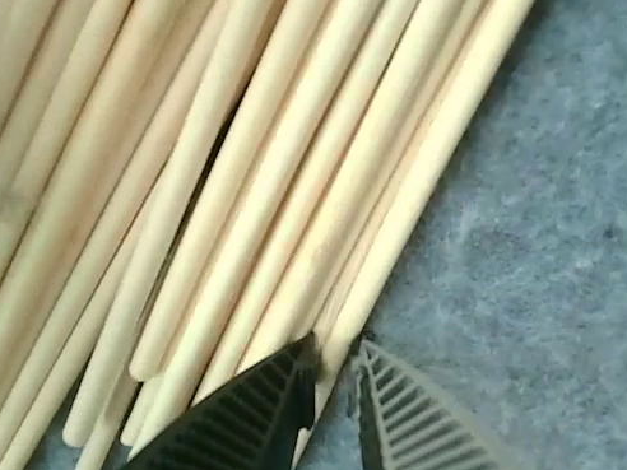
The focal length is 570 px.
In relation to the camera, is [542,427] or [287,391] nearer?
[287,391]

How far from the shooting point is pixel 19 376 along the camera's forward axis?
12.7cm

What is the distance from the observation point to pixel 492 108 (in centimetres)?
10.2

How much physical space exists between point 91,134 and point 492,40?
70 millimetres

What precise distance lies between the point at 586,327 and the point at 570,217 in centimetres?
2.5

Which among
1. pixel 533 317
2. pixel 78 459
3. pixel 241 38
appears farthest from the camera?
pixel 78 459

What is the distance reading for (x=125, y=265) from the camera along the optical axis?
0.116 m

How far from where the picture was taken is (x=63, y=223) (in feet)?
0.365

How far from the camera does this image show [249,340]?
0.400 ft

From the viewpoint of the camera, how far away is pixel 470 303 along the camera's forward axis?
117 millimetres

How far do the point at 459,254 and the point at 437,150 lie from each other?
0.075 ft

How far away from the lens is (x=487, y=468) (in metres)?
0.086

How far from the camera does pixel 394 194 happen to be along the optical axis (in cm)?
10.7

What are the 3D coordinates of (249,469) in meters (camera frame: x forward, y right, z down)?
(0.090, -0.010, 0.037)

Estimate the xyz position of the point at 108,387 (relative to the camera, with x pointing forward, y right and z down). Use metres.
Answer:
(0.125, -0.044, 0.033)

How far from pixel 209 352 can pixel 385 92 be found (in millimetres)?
64

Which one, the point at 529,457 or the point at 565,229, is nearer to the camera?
the point at 565,229

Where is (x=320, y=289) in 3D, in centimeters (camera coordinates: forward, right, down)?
(11.6, 0.1, 1.1)

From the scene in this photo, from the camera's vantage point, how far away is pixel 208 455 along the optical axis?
3.63 inches

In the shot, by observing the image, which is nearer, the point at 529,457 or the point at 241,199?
the point at 241,199

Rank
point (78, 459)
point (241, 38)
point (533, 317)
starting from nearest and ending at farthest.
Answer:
point (241, 38)
point (533, 317)
point (78, 459)

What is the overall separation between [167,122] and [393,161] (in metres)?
0.041
